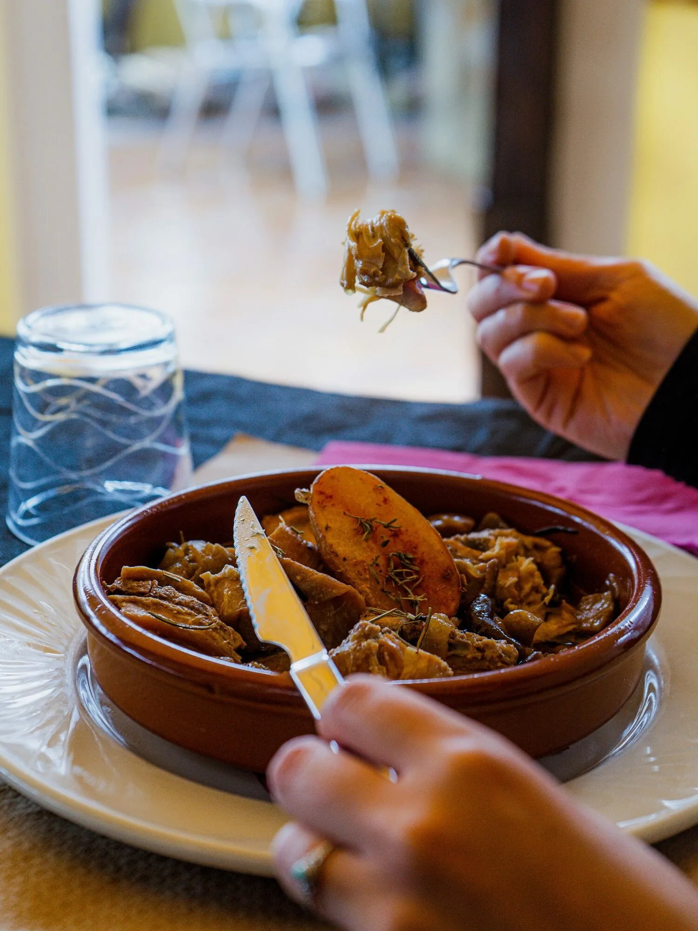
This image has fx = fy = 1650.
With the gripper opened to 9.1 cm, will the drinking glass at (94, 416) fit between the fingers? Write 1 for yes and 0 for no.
1
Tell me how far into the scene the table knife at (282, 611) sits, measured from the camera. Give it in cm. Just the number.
43.5
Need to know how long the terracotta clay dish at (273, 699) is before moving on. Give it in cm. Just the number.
15.6
